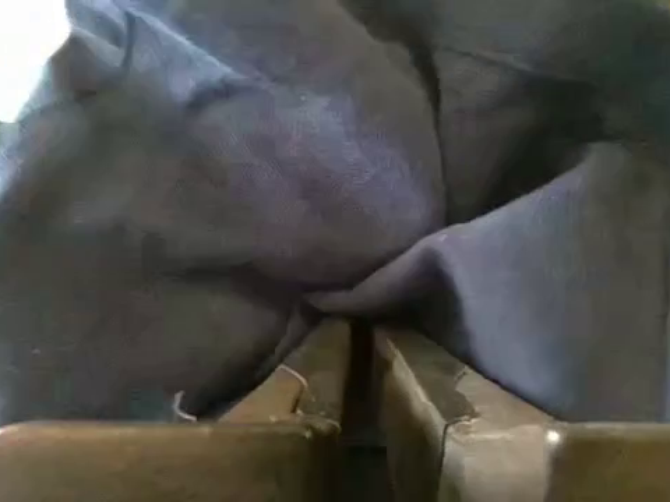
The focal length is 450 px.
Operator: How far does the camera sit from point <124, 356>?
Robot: 93 mm.
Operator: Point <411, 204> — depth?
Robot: 98 mm.
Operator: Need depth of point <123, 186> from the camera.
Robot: 97 mm.
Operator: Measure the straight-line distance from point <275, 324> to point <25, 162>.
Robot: 61 mm.
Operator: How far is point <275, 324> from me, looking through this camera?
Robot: 98 mm.
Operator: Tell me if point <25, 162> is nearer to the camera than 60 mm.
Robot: Nope.
